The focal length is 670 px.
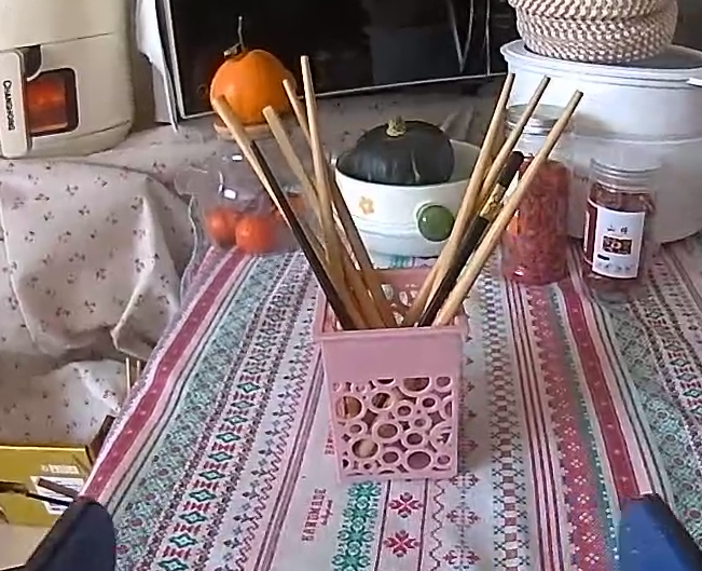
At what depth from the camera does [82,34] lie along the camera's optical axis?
708mm

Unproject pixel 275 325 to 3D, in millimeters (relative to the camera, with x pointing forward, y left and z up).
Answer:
(550, 63, -33)

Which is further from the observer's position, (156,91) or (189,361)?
(156,91)

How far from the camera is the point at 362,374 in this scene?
34.6 cm

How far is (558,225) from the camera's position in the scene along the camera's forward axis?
22.22 inches

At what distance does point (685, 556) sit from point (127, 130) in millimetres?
840

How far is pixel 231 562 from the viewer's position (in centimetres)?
33.0

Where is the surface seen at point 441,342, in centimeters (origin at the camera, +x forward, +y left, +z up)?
(33.7, -4.6, -2.9)

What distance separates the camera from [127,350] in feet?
2.651

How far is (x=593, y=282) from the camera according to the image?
1.822ft

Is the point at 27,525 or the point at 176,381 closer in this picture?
the point at 176,381

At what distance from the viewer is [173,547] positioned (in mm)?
342

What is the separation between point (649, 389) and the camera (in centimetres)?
43.6

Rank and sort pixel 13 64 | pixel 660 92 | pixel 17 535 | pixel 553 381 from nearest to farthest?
1. pixel 553 381
2. pixel 660 92
3. pixel 13 64
4. pixel 17 535

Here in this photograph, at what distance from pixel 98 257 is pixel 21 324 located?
0.413 feet

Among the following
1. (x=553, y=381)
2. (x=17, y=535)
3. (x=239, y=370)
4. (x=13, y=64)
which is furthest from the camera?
(x=17, y=535)

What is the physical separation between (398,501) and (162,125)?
631mm

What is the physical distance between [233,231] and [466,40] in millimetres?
382

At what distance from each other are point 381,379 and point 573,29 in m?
0.385

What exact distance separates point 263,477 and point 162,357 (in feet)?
0.551

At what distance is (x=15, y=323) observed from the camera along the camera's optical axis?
0.719m

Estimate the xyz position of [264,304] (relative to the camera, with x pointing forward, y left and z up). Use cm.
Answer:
(57.4, 7.5, -1.6)

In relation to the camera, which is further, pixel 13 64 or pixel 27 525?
pixel 27 525
